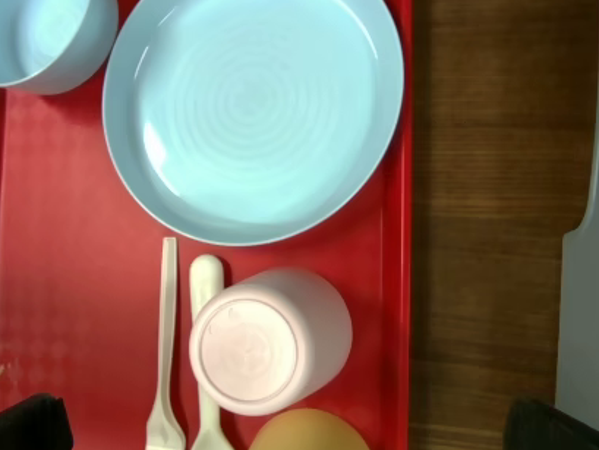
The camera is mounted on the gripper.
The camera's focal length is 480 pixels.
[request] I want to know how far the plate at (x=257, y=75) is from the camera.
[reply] about 11.7 inches
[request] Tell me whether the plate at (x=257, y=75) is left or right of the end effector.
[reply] left
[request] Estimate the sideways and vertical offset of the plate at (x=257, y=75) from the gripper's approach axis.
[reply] 0.8 inches to the left, 1.7 inches up
